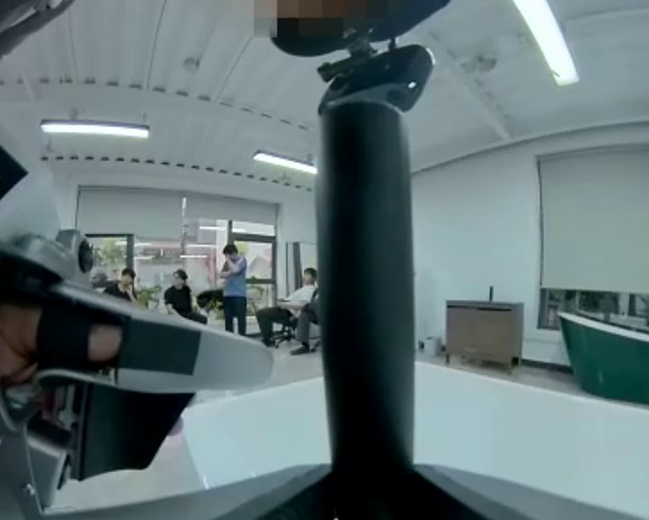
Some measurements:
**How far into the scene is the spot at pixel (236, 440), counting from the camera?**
Roughly 40.0 centimeters.

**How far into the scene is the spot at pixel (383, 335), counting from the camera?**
Roughly 7.7 centimeters.

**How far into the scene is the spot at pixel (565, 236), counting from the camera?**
Roughly 230.3 centimeters.

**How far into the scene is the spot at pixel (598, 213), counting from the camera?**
Roughly 204.9 centimeters.

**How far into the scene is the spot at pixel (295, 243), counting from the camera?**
Roughly 528.0 centimeters.

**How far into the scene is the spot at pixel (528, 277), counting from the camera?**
Roughly 256.3 centimeters.

